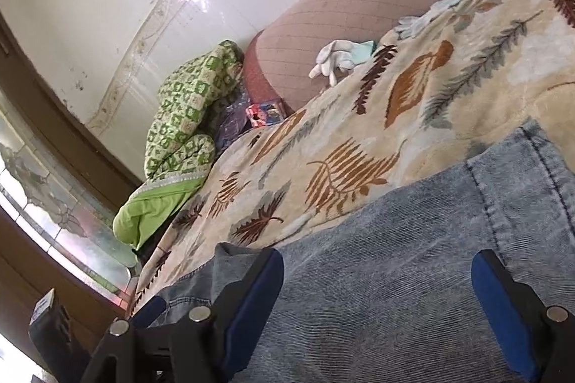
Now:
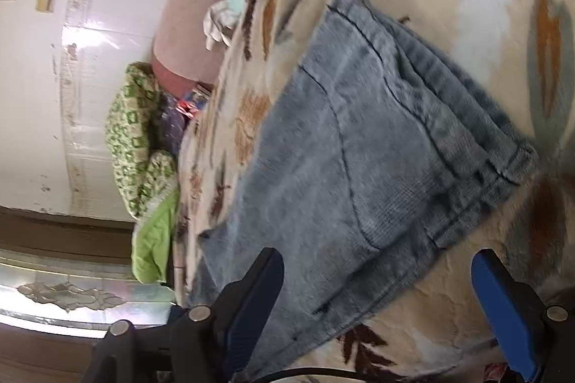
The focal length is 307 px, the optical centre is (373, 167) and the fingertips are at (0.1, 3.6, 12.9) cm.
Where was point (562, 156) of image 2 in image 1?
out of view
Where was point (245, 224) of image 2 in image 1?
[311, 278]
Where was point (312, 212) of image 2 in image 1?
[447, 314]
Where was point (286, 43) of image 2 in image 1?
[443, 130]
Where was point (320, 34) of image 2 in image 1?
[504, 149]
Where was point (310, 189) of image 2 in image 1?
[449, 290]
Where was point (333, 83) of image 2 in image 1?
[499, 201]
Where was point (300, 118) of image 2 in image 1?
[439, 212]
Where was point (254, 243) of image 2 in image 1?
[312, 300]
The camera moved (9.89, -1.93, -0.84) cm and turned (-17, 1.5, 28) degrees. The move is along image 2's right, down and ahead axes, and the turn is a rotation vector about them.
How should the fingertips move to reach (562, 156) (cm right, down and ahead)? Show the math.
Match in image 1: out of view, so can't triangulate
Depth by eye ≈ 11.4 cm
Right of the camera ≈ 8.1 cm
Down from the camera ≈ -0.5 cm
Offset = (right, down, depth) − fingertips = (8.1, -0.5, 11.4) − (0.1, 3.6, 12.9) = (8.0, -4.1, -1.5) cm
Between the fingers? no
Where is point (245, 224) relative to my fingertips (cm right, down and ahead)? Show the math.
Match in image 1: (311, 278)
Lens distortion: too large to triangulate
Depth by eye ≈ 28.2 cm
Right of the camera ≈ -12.7 cm
Down from the camera ≈ 5.7 cm
Offset = (right, down, depth) − fingertips = (-12.7, 5.7, 28.2) − (0.1, 3.6, 12.9) = (-12.8, 2.1, 15.3) cm
Between the fingers? no
